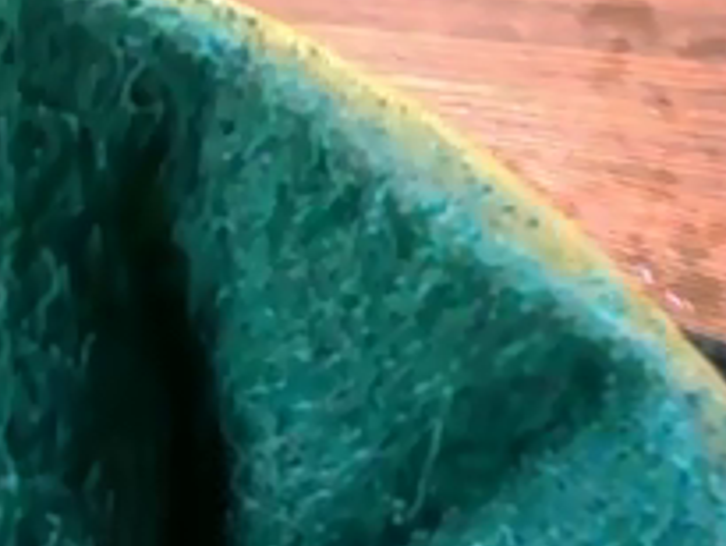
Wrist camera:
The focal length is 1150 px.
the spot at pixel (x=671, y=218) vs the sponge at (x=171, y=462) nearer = sponge at (x=171, y=462)
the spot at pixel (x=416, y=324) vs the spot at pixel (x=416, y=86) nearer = spot at pixel (x=416, y=324)
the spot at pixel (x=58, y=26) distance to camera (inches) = 2.4
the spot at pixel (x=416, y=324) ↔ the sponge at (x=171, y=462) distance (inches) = 0.7
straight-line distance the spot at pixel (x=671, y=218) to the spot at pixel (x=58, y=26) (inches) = 10.3
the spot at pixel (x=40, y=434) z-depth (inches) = 2.5
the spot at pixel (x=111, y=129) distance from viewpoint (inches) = 2.4
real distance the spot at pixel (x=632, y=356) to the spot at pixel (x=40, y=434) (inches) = 1.3
